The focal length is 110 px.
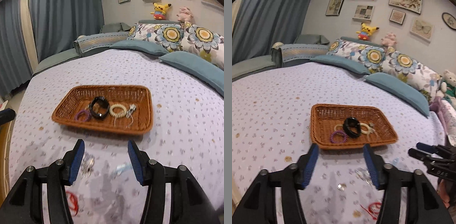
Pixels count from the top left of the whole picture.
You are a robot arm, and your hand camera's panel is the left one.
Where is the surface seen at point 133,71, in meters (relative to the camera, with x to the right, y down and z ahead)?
(0.135, -0.257, 0.620)

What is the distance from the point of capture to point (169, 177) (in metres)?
0.062

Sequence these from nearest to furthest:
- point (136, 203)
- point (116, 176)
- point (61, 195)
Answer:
point (61, 195)
point (136, 203)
point (116, 176)

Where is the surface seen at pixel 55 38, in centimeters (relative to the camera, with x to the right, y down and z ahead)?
(-114.3, -157.3, 158.7)

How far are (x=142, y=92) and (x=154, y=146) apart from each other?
0.183 metres

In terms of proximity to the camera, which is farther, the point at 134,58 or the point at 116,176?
the point at 134,58

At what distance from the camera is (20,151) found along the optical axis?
24.3 cm

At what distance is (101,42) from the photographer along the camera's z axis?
1.049 meters

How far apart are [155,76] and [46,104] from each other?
59.2 centimetres

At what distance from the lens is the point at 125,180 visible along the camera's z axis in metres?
0.193

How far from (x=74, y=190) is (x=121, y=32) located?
1.630m

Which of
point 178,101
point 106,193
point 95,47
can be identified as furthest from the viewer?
point 95,47

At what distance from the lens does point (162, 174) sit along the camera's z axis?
2.41 inches

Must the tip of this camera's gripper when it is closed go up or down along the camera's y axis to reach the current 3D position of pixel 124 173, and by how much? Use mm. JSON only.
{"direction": "down", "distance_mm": 98}

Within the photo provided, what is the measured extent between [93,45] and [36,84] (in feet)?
2.490

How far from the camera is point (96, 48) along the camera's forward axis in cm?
105.0

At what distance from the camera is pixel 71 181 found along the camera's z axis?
6.0 cm

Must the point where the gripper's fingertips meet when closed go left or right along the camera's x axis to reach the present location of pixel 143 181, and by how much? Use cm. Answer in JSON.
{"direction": "right", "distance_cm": 2.9}

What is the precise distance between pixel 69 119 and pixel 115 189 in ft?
0.678

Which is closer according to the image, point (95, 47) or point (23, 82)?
point (95, 47)

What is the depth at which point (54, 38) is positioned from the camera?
5.170 feet

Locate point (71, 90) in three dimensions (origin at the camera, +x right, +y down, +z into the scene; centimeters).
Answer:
(-15.8, -8.5, 38.4)

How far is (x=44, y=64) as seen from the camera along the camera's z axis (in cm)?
126.9

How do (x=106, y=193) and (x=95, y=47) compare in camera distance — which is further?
(x=95, y=47)

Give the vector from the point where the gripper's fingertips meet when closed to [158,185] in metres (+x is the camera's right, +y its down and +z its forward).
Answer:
(0.036, 0.007, -0.077)

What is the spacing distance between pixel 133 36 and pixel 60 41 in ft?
5.394

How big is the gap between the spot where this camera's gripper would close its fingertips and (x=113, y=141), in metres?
0.157
